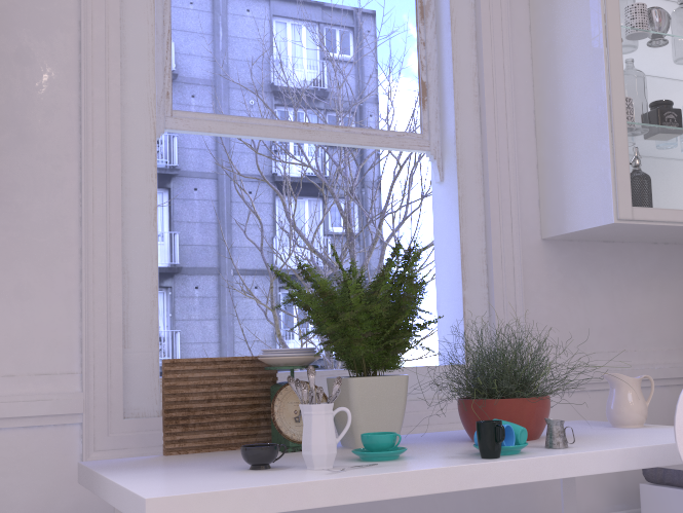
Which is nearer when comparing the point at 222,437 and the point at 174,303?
the point at 222,437

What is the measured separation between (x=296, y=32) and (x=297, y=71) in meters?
0.13

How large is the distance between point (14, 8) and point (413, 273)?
1311mm

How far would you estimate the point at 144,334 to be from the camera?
2.62 m

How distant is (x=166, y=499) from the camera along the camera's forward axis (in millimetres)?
1557

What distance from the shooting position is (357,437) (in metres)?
2.19

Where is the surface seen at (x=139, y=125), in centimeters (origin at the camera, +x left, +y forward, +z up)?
(58, 269, 38)

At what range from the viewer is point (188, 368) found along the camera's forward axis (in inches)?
90.8

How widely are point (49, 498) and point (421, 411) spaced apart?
1131 millimetres

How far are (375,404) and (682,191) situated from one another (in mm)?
1414

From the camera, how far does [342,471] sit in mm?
1777

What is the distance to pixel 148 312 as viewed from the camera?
2.63m

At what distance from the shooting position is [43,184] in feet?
8.28

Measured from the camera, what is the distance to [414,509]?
2.86 m

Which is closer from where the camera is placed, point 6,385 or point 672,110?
point 6,385

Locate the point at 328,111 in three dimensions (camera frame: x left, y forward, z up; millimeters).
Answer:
(43, 3066, 484)

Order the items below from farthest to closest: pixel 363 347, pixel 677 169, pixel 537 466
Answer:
pixel 677 169 > pixel 363 347 > pixel 537 466

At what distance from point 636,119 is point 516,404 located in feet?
3.96

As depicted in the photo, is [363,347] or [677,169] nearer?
[363,347]

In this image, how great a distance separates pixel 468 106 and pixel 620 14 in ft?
1.92

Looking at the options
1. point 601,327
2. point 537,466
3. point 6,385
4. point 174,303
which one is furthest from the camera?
point 174,303

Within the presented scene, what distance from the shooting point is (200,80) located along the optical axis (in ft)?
9.50

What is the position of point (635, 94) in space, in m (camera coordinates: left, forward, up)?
(-0.96, 2.92, 0.53)
